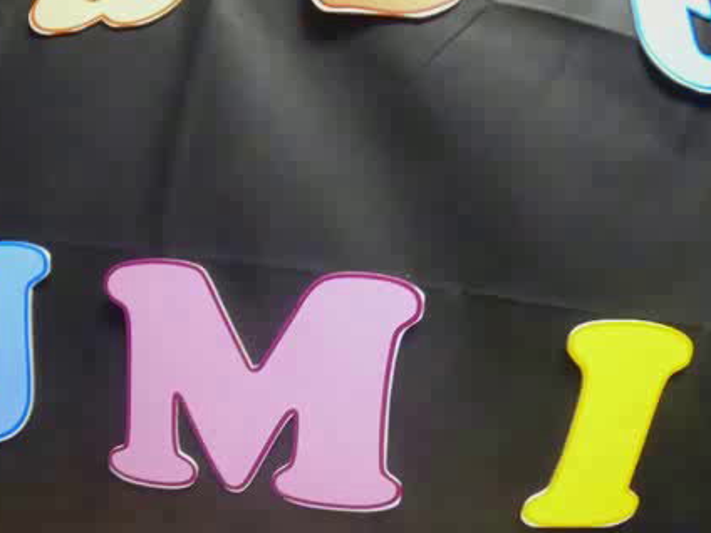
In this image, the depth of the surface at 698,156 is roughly 55.3 cm.
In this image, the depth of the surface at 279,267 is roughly 55.7 cm.
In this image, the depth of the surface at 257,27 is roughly 57.7 cm.
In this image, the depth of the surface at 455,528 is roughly 55.6 cm.
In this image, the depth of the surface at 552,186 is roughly 55.5 cm.
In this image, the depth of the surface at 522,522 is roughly 55.0 cm.
